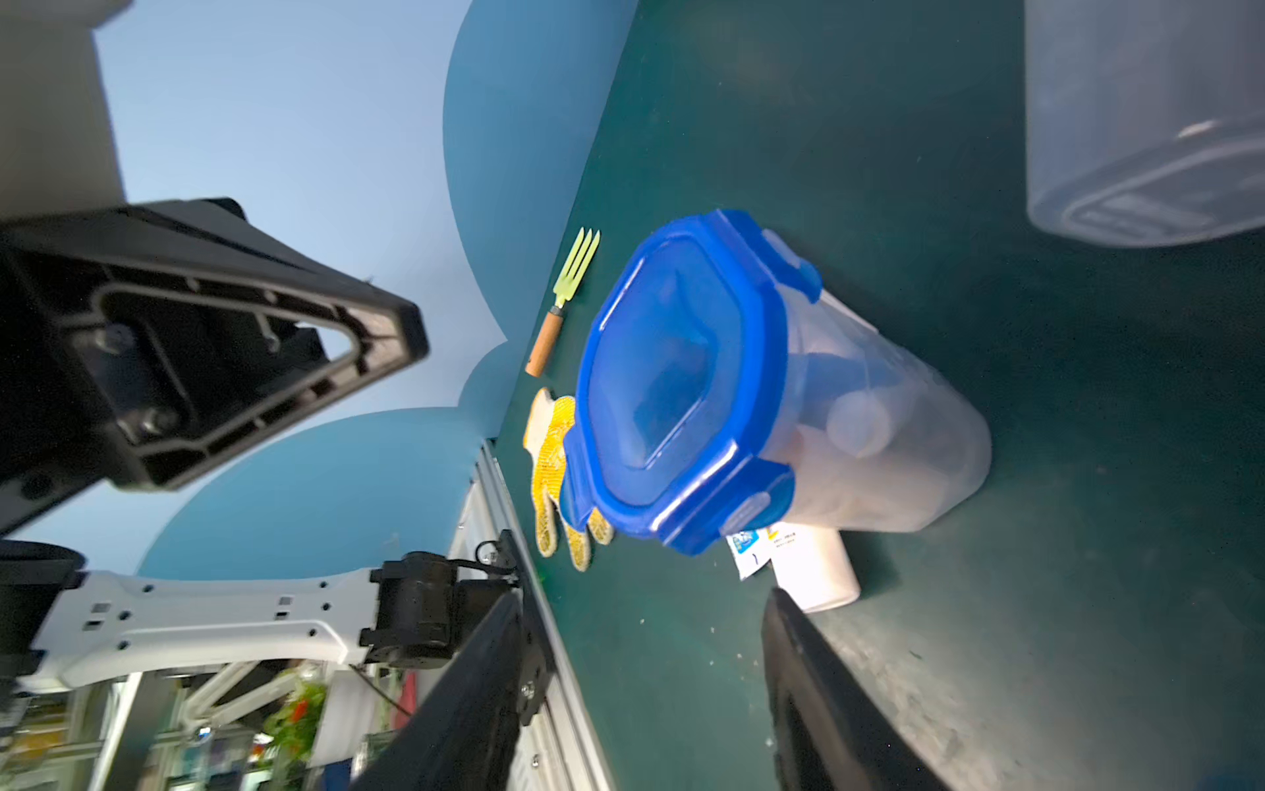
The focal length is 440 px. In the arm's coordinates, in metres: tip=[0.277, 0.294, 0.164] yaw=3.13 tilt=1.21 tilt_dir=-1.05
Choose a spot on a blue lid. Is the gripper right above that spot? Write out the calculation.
Blue lid: at (682, 369)
Spot straight below the gripper: (950, 621)
Offset right in the picture ≈ 0.008 m, ignoring height (the point only appears left of the landing spot because of the viewpoint)
Offset up in the picture ≈ 0.056 m
Picture right, in the arm's axes = (cos(yaw), sin(yaw)) = (cos(3.13), sin(3.13)) = (-1.000, 0.012)
Picture up, in the arm's axes = (-sin(yaw), cos(yaw)) = (-0.012, -1.000)
Move = offset right × picture right + offset up × picture up = 0.008 × (-1.000, 0.012) + 0.056 × (-0.012, -1.000) = (-0.009, -0.056) m
Goal = tip + move = (0.277, 0.294) + (-0.009, -0.056) = (0.268, 0.238) m
Length of the move = √((-0.009)² + (-0.056)²) = 0.057 m
Lined up (within 0.02 m)? 0.057 ≥ 0.02, so no
